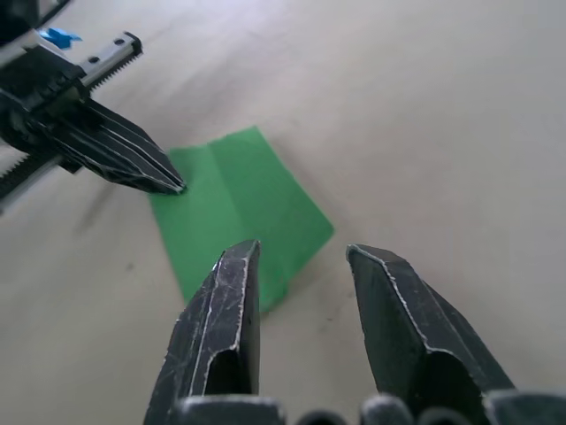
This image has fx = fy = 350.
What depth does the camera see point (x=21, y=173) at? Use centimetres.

The depth is 16.4 centimetres.

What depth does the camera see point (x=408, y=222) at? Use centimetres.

The depth is 12.7 centimetres.

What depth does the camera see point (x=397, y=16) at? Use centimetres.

The depth is 19.1 centimetres.

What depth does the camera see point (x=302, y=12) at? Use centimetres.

The depth is 23.6 centimetres.

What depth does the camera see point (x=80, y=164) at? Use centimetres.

The depth is 16.9 centimetres.

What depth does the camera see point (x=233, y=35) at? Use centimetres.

The depth is 25.5 centimetres.

